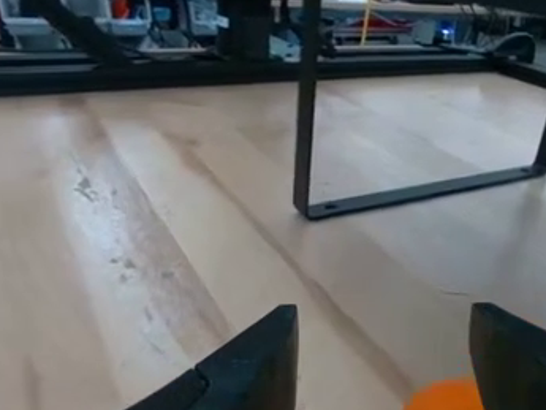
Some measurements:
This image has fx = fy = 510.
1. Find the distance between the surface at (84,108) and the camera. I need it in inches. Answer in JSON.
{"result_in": 17.9}
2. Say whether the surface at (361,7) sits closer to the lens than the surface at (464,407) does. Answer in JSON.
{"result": false}
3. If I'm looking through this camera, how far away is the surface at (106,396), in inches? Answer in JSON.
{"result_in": 6.8}
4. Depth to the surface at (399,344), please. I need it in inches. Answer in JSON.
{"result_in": 7.8}
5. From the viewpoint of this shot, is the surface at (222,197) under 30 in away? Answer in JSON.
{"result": true}
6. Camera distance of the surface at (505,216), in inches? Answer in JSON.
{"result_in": 12.0}
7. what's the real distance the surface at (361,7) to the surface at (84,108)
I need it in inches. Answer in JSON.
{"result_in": 77.3}
